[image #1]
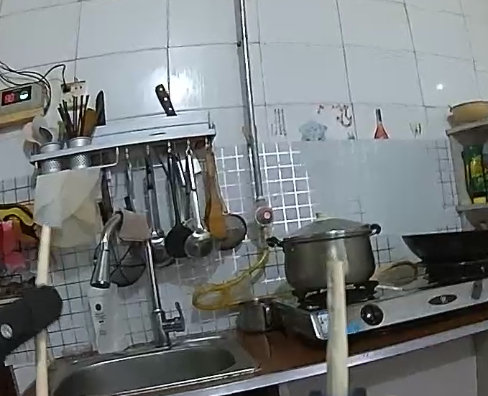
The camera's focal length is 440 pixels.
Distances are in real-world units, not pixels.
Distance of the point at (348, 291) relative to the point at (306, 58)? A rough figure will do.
That's roughly 0.9 metres.

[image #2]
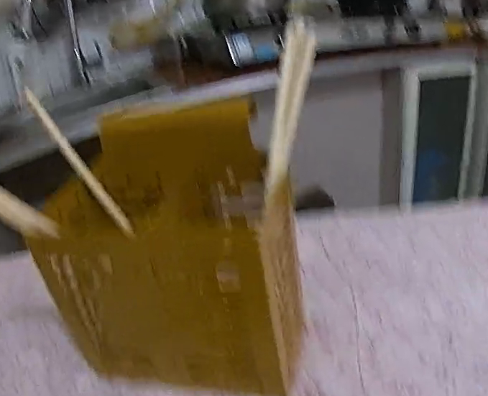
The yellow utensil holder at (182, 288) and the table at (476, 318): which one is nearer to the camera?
The yellow utensil holder is the nearer one.

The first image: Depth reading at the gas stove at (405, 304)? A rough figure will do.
I'd estimate 1.0 metres.

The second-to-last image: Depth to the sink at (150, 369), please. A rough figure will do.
Roughly 1.0 metres.

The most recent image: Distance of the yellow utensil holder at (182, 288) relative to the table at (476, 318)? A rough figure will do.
It comes to 0.2 metres.

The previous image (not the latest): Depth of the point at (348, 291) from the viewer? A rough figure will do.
About 1.1 metres from the camera.

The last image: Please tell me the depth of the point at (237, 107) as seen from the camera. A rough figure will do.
About 0.3 metres from the camera.

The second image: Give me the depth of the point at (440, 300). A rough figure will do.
Estimated at 0.3 metres.

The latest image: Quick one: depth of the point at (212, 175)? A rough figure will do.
Somewhere near 0.3 metres.

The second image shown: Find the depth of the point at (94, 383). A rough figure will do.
It's roughly 0.3 metres from the lens.

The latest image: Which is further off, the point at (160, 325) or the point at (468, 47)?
The point at (468, 47).

